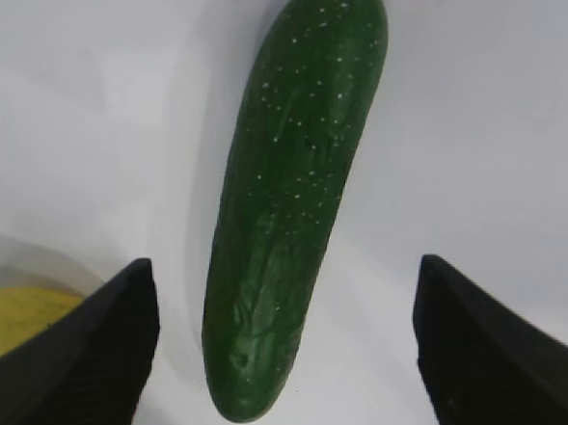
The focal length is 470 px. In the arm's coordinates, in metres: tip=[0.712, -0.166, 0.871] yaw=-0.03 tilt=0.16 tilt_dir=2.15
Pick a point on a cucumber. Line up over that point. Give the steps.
Cucumber: at (295, 209)
Spot straight below the gripper: (291, 234)
Offset right in the picture ≈ 0.001 m
Offset up in the picture ≈ 0.008 m
Picture right, in the arm's axes = (cos(yaw), sin(yaw)) = (cos(-0.03), sin(-0.03)) = (1.000, -0.030)
Picture up, in the arm's axes = (-sin(yaw), cos(yaw)) = (0.030, 1.000)
Move = offset right × picture right + offset up × picture up = 0.001 × (1.000, -0.030) + 0.008 × (0.030, 1.000) = (0.001, 0.008) m
Goal = tip + move = (0.712, -0.166) + (0.001, 0.008) = (0.713, -0.158) m
Distance to move = √(0.001² + 0.008²) = 0.008 m
Already lined up (within 0.02 m)? 0.008 < 0.02, so yes
